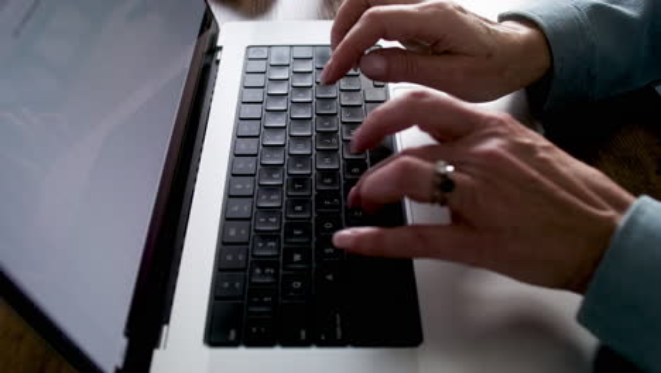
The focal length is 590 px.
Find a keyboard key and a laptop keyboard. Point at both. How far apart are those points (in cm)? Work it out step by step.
Keyboard key: pixel (226, 324), depth ≈ 43.7 cm
Laptop keyboard: pixel (302, 215), depth ≈ 49.1 cm
Gap across the image ≈ 9.5 cm
Depth gap = 49.1 - 43.7 = 5.4 cm
Total distance = sqrt(gap across the image^2 + depth gap^2) = sqrt(9.5^2 + 5.4^2) = 10.9 cm
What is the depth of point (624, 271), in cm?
38.4
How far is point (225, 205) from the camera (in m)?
0.50
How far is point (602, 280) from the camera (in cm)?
38.7
